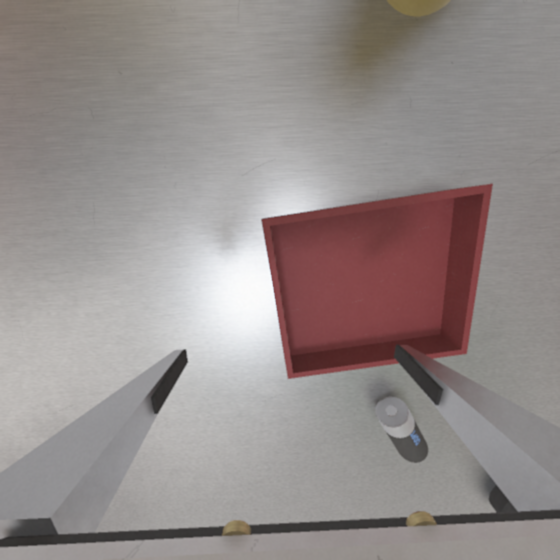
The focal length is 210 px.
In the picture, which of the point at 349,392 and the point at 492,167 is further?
the point at 349,392

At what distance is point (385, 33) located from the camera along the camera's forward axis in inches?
5.49

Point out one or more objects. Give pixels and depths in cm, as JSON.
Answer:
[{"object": "battery", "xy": [402, 429], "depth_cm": 20.6}, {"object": "tray", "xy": [376, 278], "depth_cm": 18.9}]

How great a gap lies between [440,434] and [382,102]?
0.355m

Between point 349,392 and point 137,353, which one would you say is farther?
point 349,392

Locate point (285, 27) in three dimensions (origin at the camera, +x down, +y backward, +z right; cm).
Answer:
(-16.5, -13.7, 0.4)

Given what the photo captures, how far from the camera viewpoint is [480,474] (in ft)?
0.925

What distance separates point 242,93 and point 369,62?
0.294 feet

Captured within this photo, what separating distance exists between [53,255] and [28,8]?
0.522 ft

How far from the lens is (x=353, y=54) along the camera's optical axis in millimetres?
142

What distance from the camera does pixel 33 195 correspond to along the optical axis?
0.163 m

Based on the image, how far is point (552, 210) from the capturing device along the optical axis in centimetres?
17.8

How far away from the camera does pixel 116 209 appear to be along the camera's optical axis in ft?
0.550

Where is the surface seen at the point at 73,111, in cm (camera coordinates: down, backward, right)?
(-11.8, -14.7, -14.5)

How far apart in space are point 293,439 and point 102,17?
0.397m

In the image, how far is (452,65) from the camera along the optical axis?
0.478ft

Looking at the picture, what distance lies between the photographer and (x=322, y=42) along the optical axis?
140 mm

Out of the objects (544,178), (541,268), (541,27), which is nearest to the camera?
(541,27)
